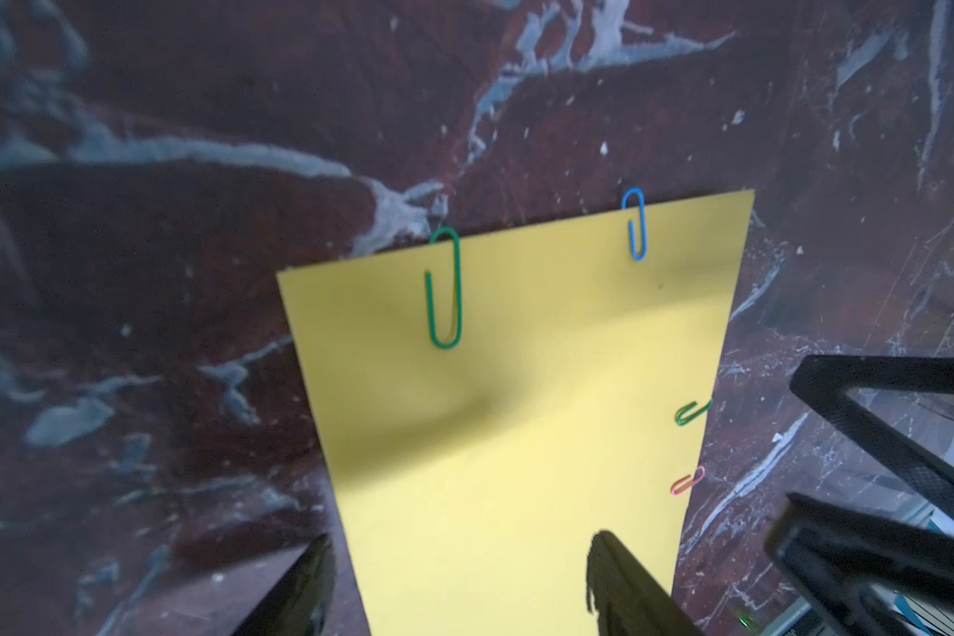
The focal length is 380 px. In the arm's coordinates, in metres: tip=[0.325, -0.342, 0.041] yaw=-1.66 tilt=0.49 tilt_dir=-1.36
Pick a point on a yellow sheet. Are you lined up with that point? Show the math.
Yellow sheet: at (509, 437)
Where the gripper would land: (432, 491)
Error right in the image ≈ 0.026 m
Error up in the image ≈ 0.010 m
Image right, in the arm's axes = (cos(yaw), sin(yaw)) = (cos(-1.66), sin(-1.66)) = (-0.089, -0.996)
Image up, in the arm's axes = (-sin(yaw), cos(yaw)) = (0.996, -0.089)
Move = error right * image right + error up * image up = 0.026 * (-0.089, -0.996) + 0.010 * (0.996, -0.089) = (0.008, -0.027) m
New position = tip + move = (0.325, -0.342) + (0.008, -0.027) = (0.333, -0.369) m
Length of the move = sqrt(0.008^2 + (-0.027)^2) = 0.028 m
Lined up (within 0.02 m)? 0.028 >= 0.02, so no
